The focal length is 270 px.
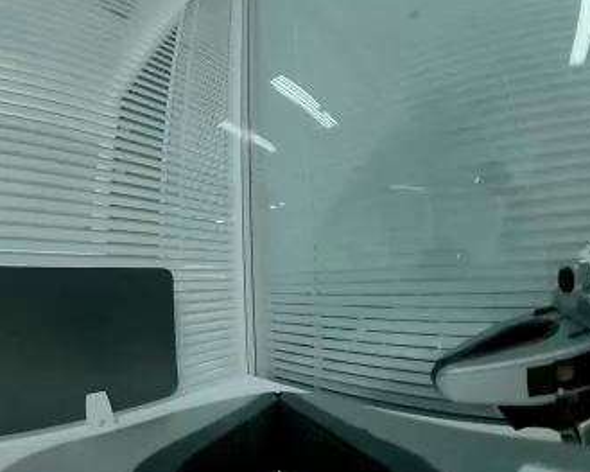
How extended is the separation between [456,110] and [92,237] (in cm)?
65.4

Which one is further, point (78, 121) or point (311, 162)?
point (311, 162)

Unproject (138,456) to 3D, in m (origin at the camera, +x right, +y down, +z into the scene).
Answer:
(-0.211, 0.292, 0.261)

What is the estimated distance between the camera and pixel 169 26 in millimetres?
549

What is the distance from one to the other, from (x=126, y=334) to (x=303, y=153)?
51.0cm

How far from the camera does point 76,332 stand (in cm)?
30.8

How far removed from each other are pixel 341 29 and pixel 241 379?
864mm

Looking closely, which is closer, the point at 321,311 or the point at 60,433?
the point at 60,433

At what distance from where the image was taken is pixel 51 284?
29.4 cm

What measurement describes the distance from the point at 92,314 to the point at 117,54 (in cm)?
49.9

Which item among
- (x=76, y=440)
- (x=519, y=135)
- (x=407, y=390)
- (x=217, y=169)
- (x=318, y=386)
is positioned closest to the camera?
(x=76, y=440)

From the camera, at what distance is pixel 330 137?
0.57 metres

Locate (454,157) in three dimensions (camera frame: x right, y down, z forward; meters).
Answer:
(0.271, -0.139, 0.424)

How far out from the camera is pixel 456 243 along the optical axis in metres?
0.41

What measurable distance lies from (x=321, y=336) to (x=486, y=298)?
1.059ft

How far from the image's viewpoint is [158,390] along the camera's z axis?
0.39 metres

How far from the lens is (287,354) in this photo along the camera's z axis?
589mm

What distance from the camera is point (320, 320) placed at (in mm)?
549

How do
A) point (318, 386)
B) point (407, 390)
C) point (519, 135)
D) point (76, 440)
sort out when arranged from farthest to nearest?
1. point (318, 386)
2. point (407, 390)
3. point (519, 135)
4. point (76, 440)

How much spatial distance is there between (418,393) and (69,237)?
2.127ft

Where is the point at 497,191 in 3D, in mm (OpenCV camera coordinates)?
(322, -78, 378)

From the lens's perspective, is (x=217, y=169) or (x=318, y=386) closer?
(x=318, y=386)

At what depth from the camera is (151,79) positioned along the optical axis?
50.0 cm
